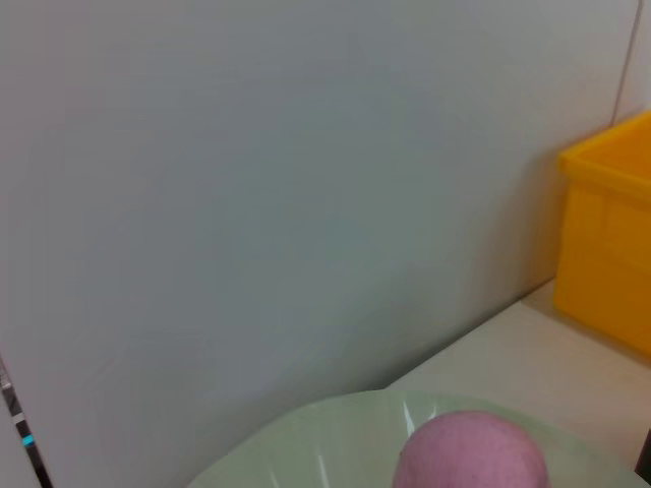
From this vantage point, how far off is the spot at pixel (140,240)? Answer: Somewhere near 0.244 meters.
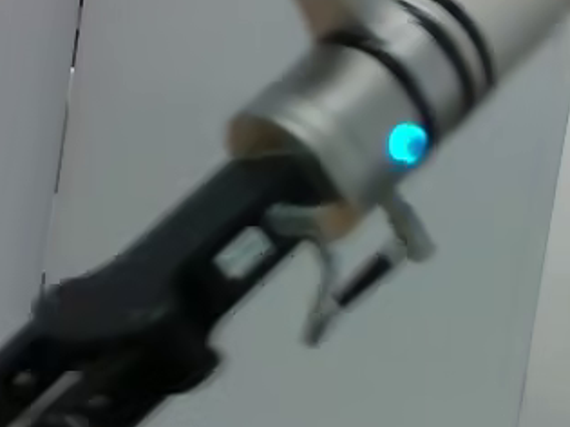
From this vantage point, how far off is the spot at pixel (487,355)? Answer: Somewhere near 0.844 meters.
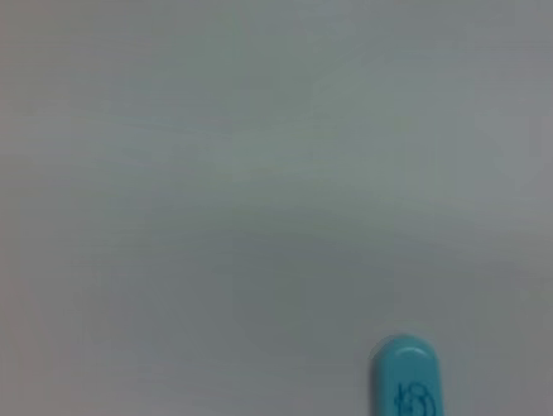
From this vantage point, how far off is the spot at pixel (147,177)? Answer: Somewhere near 0.191 meters.
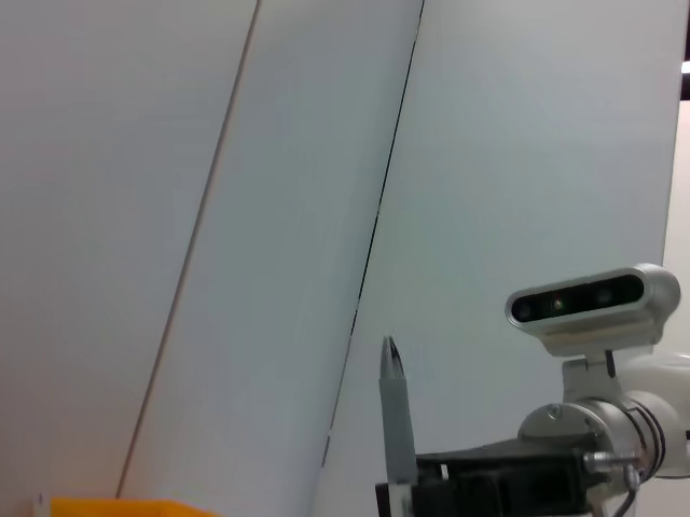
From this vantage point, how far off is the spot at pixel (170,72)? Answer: Somewhere near 0.585 meters.
